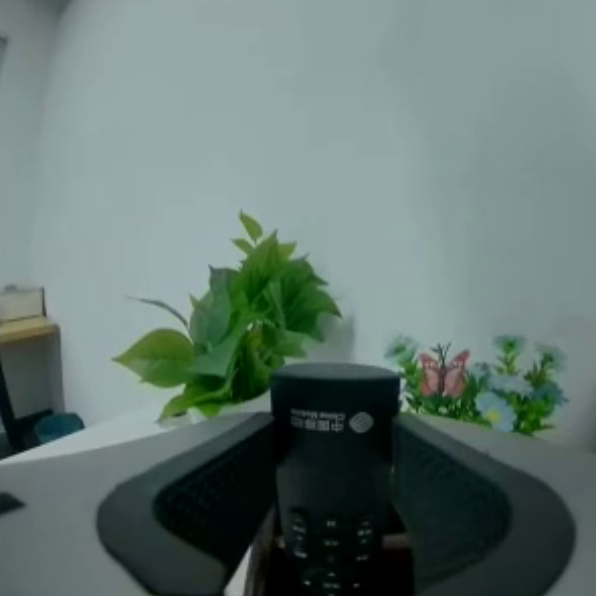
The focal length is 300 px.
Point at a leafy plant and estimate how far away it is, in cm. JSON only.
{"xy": [245, 320], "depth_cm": 31.6}
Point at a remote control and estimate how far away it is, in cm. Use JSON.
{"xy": [336, 506], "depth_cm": 10.0}
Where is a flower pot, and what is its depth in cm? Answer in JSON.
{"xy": [487, 384], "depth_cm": 21.6}
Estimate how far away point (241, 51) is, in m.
0.48
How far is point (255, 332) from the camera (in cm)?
31.1
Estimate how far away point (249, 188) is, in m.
0.48
